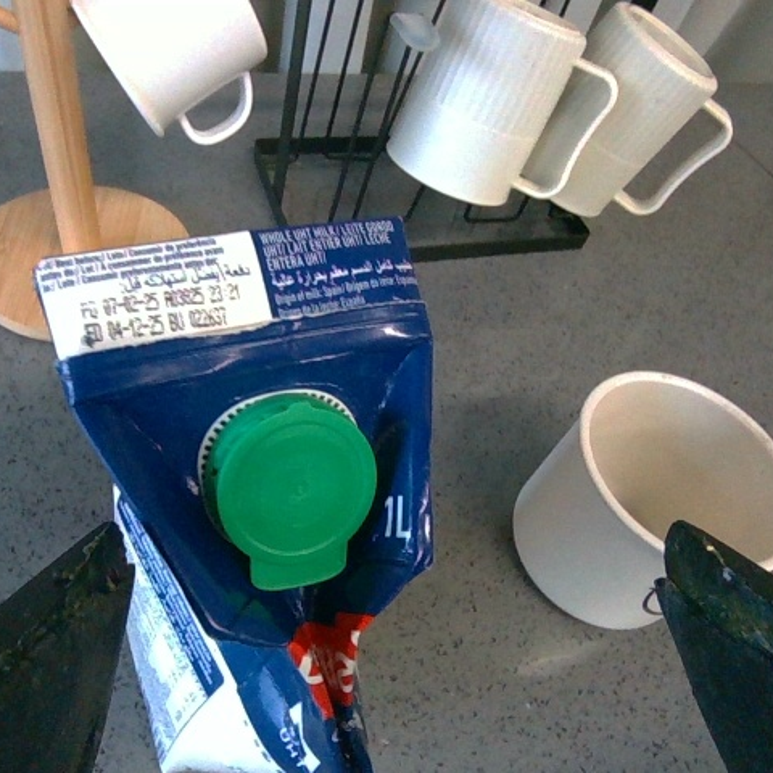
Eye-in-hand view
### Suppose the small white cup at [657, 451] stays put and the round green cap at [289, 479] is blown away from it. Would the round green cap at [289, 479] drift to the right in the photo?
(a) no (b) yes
a

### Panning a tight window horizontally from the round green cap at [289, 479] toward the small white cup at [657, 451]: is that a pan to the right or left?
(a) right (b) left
a

